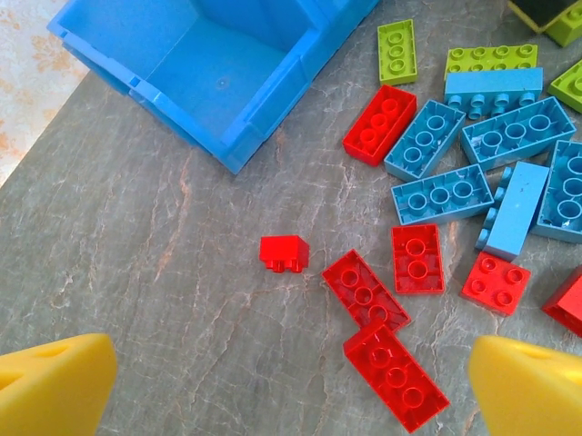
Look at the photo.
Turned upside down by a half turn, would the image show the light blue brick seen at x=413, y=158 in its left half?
Yes
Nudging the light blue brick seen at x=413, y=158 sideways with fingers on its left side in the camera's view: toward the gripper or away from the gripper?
Away from the gripper
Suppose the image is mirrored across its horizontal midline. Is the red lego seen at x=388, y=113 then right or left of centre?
Right
